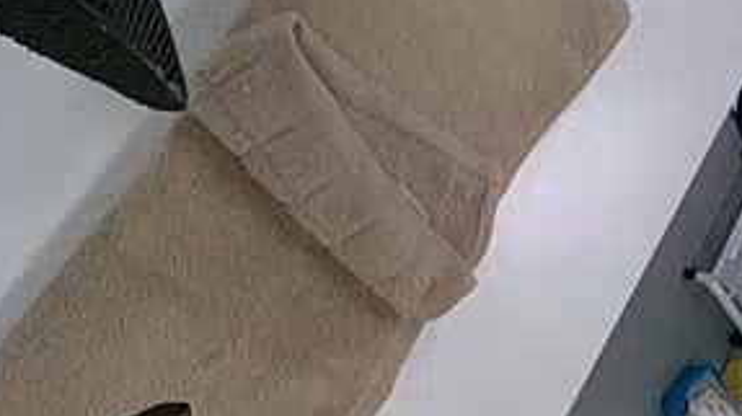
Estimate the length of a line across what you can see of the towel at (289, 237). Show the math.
Real span ~ 15.8 cm
Edge pixels: (164, 151), (420, 326)
Apparent span = sqrt((420 - 164)**2 + (326 - 151)**2) = 310 px
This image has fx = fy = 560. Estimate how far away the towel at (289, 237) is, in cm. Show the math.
Distance = focal length * real span / apparent span = 560 * 15.8 / 310 = 28.5 cm
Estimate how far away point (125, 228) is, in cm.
23.3
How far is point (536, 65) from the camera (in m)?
0.33
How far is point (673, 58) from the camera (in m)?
0.43
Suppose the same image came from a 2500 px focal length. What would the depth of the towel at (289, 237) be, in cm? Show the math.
Distance = focal length * real span / apparent span = 2500 * 15.8 / 310 = 127.4 cm
